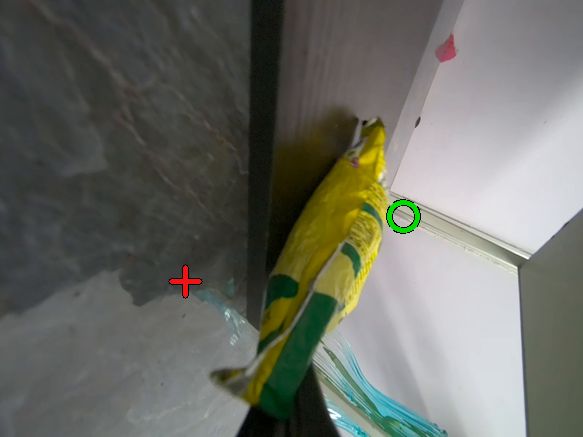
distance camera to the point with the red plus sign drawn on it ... 3.6 in.
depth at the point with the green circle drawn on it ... 23.5 in.
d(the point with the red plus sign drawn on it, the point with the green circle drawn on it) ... 23.3 in.
